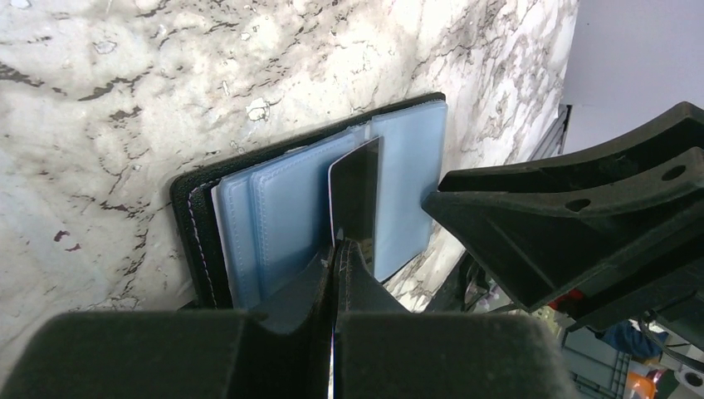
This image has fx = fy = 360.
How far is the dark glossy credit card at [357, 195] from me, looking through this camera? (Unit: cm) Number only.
15.5

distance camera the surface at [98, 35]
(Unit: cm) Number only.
7.6

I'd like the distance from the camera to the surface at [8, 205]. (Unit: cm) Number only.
7.2

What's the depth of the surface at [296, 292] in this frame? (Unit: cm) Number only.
9.1

